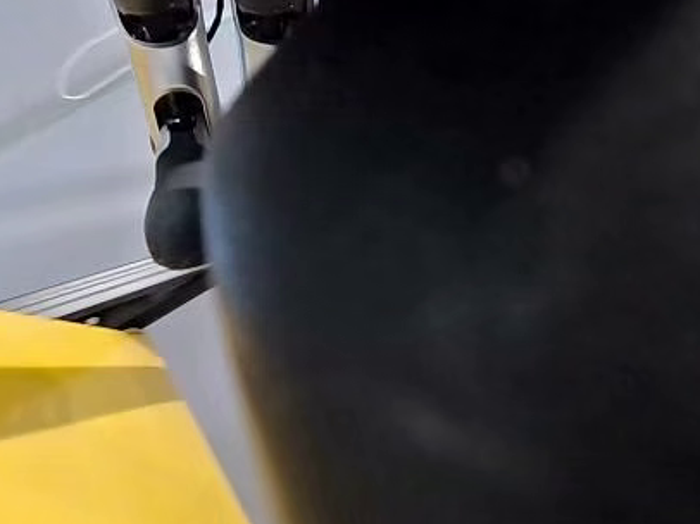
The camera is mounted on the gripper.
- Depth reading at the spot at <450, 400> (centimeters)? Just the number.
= 6.2
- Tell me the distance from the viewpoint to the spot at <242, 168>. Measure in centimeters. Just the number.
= 7.5
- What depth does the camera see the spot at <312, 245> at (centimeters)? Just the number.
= 6.9
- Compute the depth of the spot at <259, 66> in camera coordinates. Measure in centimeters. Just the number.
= 8.0
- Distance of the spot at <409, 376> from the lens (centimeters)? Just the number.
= 6.4
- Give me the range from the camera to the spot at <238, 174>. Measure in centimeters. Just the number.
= 7.5
